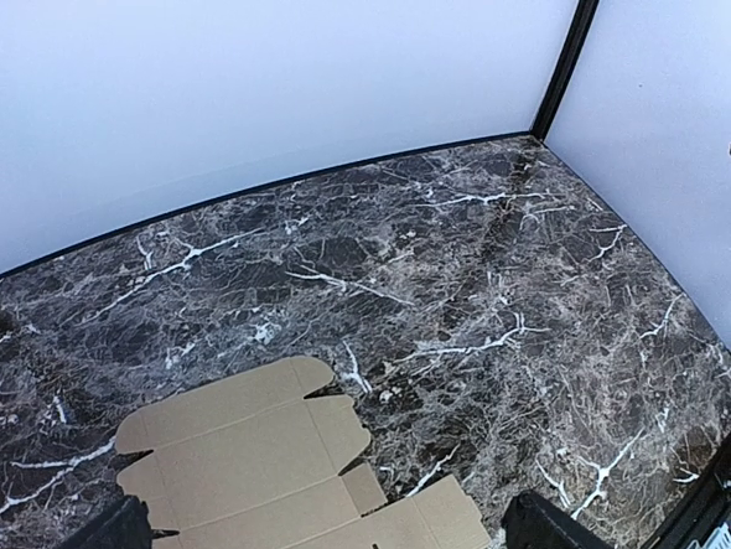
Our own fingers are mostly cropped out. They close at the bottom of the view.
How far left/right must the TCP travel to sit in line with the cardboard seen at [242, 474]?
Should be 9 cm to the left.
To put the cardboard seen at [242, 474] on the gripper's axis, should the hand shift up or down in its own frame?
The gripper should go down.
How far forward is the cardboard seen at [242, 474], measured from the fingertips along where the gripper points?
Approx. 23 cm.
